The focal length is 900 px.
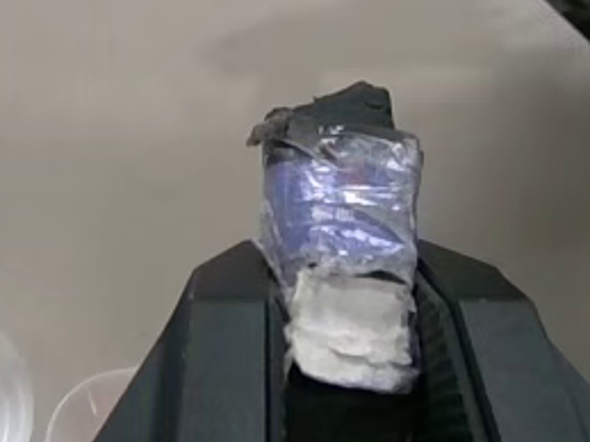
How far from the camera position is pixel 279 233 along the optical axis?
91 millimetres

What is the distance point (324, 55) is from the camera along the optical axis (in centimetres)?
37.5

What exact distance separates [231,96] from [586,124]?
13.7 cm

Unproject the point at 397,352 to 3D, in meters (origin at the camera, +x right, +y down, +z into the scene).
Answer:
(0.009, 0.012, 0.081)

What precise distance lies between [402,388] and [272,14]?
0.357m

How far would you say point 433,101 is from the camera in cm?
33.0

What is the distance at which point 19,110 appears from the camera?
38.1cm

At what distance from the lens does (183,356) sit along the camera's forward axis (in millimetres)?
71

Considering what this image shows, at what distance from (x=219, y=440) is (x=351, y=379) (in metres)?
0.018

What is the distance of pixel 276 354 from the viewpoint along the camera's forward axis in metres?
0.073

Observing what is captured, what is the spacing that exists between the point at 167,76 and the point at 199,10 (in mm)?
66

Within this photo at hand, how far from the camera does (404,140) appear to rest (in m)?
0.100

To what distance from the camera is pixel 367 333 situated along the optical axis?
8.2cm

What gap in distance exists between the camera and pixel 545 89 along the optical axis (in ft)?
1.058

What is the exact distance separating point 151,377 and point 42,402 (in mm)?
174

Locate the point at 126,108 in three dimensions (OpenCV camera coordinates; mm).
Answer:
(-70, -47, 366)

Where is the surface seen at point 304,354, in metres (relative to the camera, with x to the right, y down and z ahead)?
(0.001, 0.012, 0.080)
